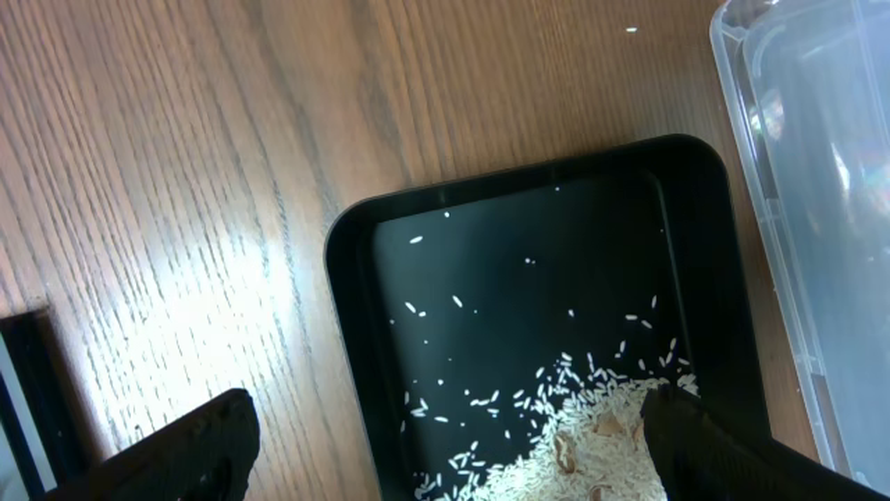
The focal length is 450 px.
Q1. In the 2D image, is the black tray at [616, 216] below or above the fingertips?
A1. above

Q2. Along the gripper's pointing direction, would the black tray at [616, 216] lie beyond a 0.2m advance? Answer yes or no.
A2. no

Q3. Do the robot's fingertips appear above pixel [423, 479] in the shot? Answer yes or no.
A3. yes

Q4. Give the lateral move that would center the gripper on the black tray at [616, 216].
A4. 0.091m to the right

